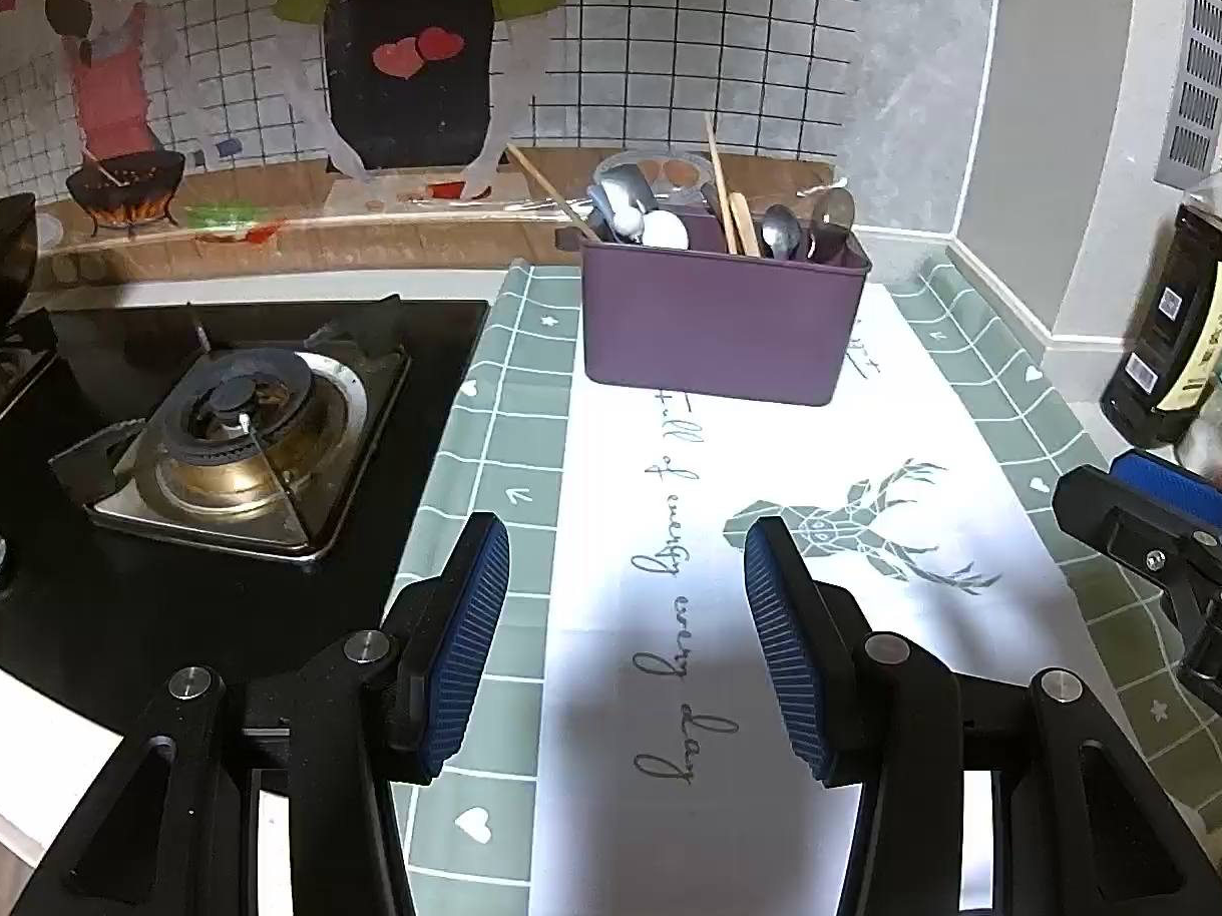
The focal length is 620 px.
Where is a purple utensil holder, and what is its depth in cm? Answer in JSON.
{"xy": [701, 320], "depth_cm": 40.1}
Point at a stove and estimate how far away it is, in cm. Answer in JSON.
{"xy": [138, 496], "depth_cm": 30.5}
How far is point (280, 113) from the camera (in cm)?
50.3
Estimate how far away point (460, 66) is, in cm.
49.0
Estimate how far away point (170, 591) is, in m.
0.26
